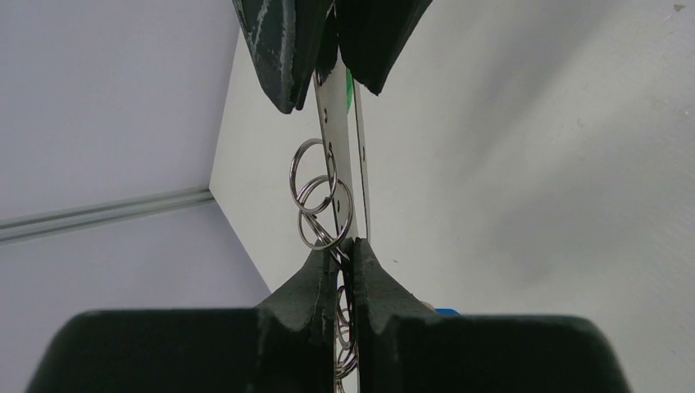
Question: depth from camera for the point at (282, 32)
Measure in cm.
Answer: 8.2 centimeters

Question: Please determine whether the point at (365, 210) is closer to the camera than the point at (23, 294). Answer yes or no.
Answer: Yes

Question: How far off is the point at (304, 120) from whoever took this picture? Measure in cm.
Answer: 49.0 centimeters

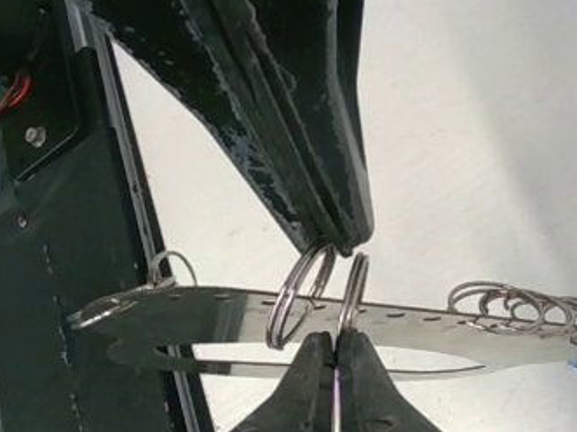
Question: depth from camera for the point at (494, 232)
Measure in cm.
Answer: 31.5 centimeters

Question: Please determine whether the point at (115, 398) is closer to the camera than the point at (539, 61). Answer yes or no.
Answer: No

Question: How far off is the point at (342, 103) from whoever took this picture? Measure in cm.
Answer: 11.5 centimeters

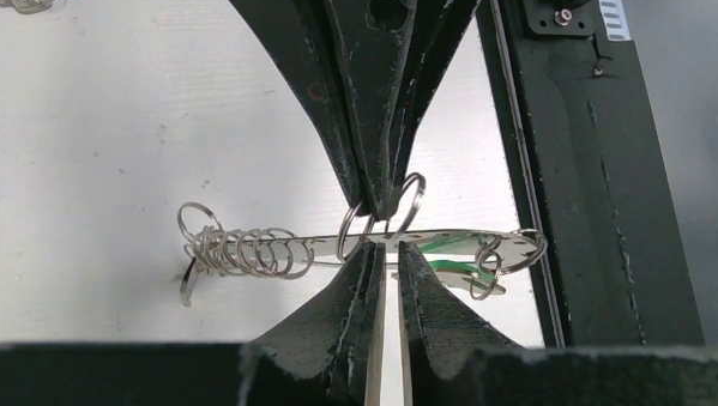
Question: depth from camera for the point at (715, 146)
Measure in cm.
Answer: 45.5 centimeters

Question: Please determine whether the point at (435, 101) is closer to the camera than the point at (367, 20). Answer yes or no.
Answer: No

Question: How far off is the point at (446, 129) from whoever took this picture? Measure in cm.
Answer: 37.6 centimeters

